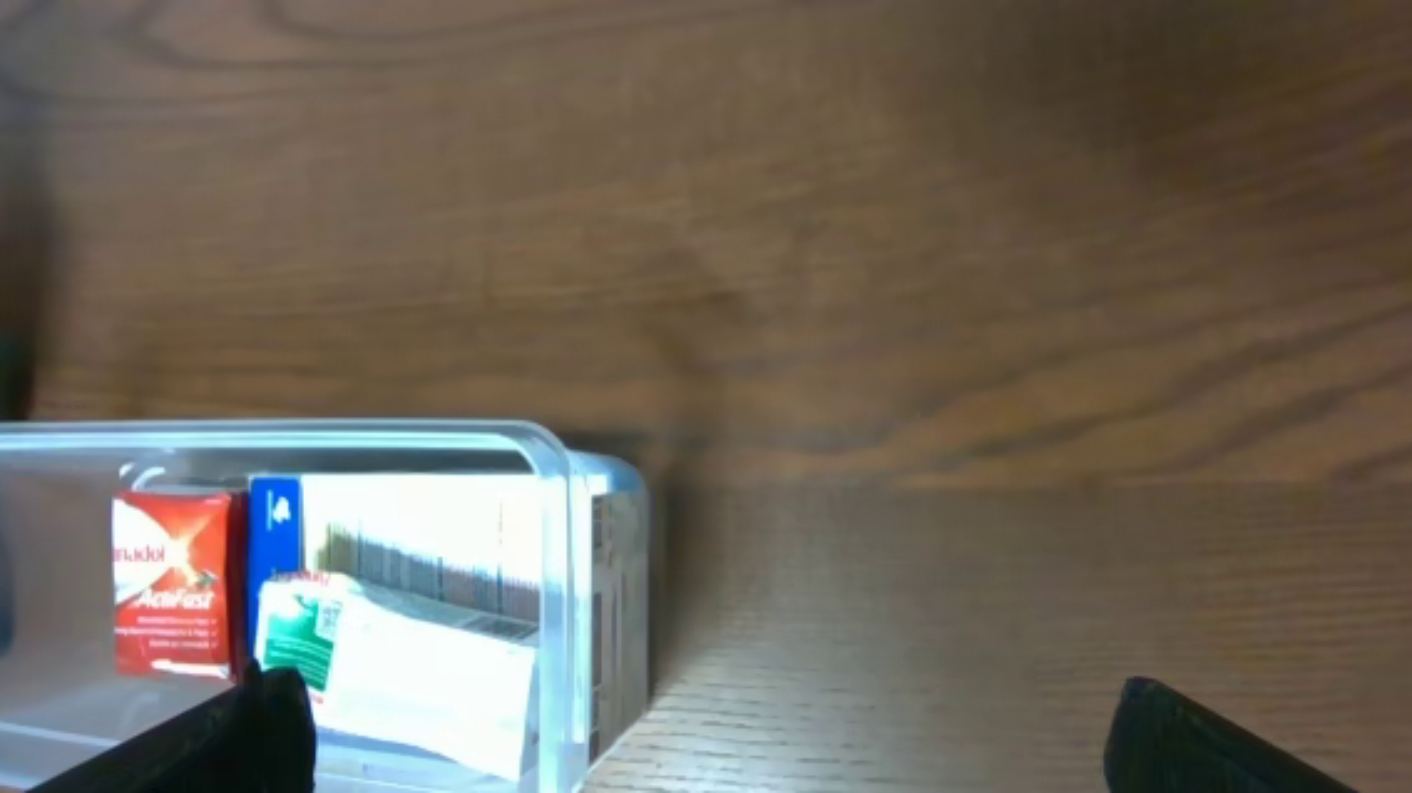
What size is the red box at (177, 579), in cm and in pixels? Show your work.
Actual size ≈ 7.4 cm
Endpoints: (176, 494), (180, 673)
Size in the image = √((180 − 176)² + (673 − 494)²) = 179 px
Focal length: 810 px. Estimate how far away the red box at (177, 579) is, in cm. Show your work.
Distance = focal length × actual size / size in the image = 810 × 7.4 / 179 = 33.5 cm
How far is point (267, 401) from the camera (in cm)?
38.6
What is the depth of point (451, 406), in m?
0.356
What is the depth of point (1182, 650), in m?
0.269
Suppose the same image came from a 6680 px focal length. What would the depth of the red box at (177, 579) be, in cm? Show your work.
Distance = focal length × actual size / size in the image = 6680 × 7.4 / 179 = 276.2 cm
